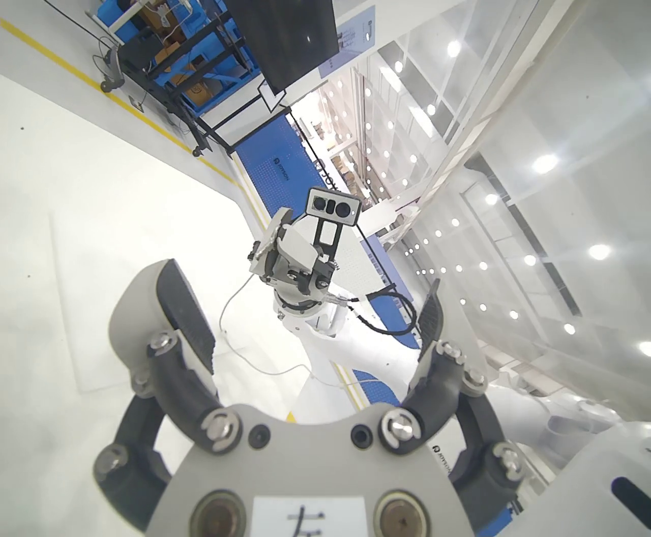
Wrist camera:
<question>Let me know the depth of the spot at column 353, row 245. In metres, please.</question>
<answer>The camera is 3.297 m from the spot at column 353, row 245.</answer>
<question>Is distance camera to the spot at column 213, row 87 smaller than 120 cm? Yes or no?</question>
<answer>no</answer>
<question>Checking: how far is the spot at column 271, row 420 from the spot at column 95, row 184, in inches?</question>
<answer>My estimate is 16.3 in.</answer>
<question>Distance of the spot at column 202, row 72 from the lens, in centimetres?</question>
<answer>Around 213.3 cm.</answer>
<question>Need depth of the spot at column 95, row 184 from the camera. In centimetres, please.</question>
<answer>Roughly 31.6 cm.</answer>
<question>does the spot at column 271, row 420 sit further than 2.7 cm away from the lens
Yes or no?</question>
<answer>yes</answer>
